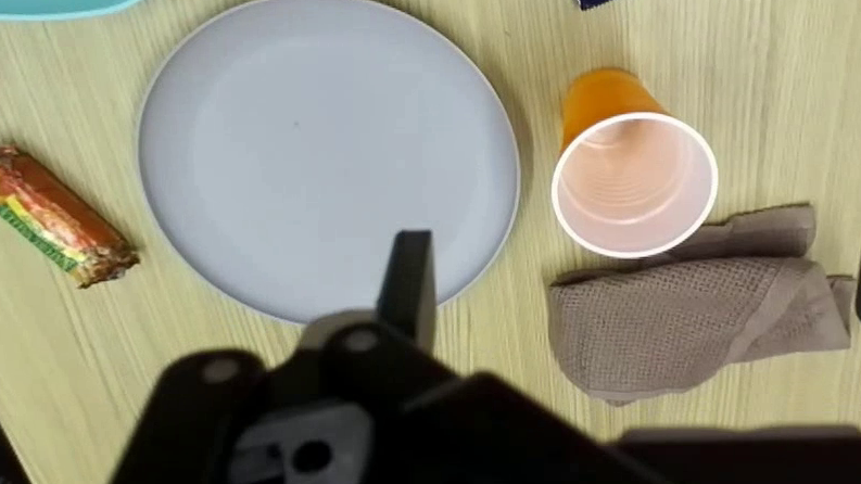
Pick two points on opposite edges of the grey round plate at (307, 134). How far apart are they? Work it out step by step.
Real size ≈ 26.6 cm
Edges: (141, 182), (511, 126)
Size in pixels = √((511 - 141)² + (182 - 126)²) = 374 px
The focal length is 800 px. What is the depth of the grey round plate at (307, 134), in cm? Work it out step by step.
Distance = focal length × real size / size in pixels = 800 × 26.6 / 374 = 56.9 cm
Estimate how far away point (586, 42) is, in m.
0.527
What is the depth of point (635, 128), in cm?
55.4
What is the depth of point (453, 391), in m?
0.097
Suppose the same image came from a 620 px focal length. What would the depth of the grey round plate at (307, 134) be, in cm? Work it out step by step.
Distance = focal length × real size / size in pixels = 620 × 26.6 / 374 = 44.1 cm
